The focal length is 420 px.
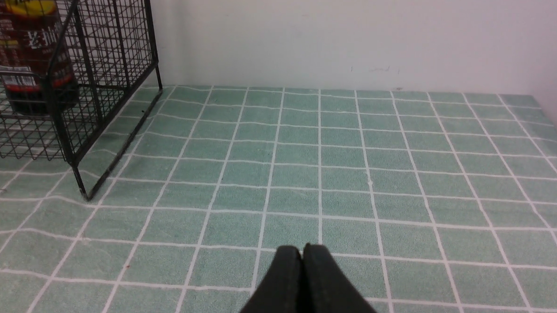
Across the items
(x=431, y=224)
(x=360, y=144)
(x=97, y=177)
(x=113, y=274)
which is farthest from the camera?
(x=360, y=144)

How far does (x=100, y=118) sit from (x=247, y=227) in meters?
0.188

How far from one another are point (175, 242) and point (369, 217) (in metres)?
0.168

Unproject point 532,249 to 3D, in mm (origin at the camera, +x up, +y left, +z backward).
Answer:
(-77, -209, -345)

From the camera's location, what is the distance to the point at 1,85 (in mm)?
588

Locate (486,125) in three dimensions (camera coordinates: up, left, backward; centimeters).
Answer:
(3.8, -25.2, -51.4)

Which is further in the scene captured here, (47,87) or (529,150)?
(529,150)

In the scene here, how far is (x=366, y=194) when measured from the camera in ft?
1.322

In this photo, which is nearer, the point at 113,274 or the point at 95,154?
the point at 113,274

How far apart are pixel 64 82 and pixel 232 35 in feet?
0.709

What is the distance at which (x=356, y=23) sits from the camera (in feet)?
1.780

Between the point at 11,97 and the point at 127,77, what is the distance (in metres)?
0.119

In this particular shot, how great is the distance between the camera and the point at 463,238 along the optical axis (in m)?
0.355

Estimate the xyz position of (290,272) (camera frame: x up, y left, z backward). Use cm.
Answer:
(-2.7, -0.3, -9.6)

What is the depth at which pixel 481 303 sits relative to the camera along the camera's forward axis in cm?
30.0

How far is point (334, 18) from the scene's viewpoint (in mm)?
541

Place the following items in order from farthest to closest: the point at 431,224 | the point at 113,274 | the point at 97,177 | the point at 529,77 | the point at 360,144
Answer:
1. the point at 529,77
2. the point at 360,144
3. the point at 97,177
4. the point at 431,224
5. the point at 113,274

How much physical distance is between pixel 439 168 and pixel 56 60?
0.364m

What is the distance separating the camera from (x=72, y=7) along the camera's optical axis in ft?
1.142

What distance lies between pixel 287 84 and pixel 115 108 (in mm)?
243

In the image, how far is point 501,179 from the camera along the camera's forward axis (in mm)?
426

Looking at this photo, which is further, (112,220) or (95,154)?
(95,154)

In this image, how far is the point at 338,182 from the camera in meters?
0.419
